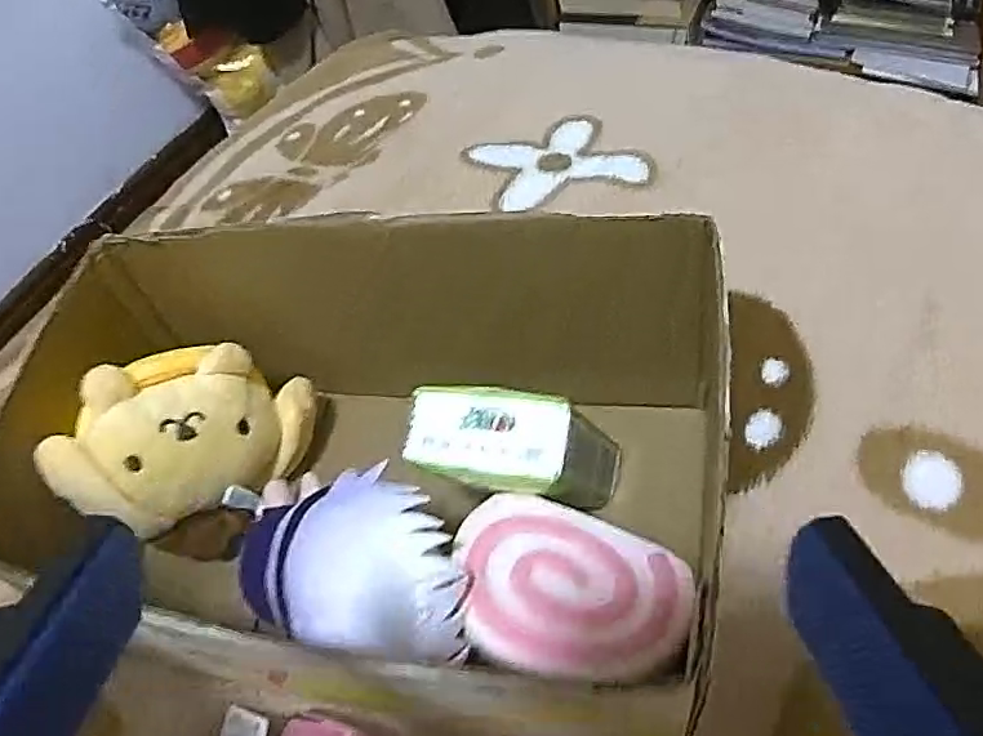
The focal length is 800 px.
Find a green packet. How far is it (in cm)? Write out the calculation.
Pixel: (499, 442)
Edges: (504, 492), (521, 392)
Size in the image = √((521 − 504)² + (492 − 392)²) = 101 px
Real size ≈ 3.1 cm
Depth = focal length × real size ÷ size in the image = 800 × 3.1 ÷ 101 = 24.6 cm
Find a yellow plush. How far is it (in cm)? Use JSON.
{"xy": [173, 442], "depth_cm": 28.0}
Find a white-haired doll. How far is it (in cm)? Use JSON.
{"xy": [360, 563], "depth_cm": 22.5}
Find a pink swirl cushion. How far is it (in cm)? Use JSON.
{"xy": [572, 596], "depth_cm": 22.2}
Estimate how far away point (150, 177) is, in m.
1.33
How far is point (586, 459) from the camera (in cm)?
25.4
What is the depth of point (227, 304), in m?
0.32
